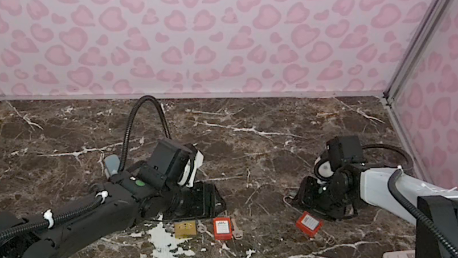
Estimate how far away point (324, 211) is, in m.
0.889
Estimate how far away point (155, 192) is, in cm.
66.7
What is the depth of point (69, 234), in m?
0.518
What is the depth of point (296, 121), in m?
1.178
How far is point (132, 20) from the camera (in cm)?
107.9
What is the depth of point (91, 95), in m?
1.265
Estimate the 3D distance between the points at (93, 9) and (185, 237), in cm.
59.1
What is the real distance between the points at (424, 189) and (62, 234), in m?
0.483
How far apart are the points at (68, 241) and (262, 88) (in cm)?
88.0
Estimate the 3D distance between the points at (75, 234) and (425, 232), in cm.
43.1
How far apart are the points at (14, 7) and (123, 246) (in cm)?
63.1
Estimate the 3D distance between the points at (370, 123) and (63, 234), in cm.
96.1
